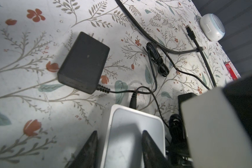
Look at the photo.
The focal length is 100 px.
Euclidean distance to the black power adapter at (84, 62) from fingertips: 7.3 cm
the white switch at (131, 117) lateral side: Right
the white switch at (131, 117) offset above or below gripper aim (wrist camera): 1.3 cm up
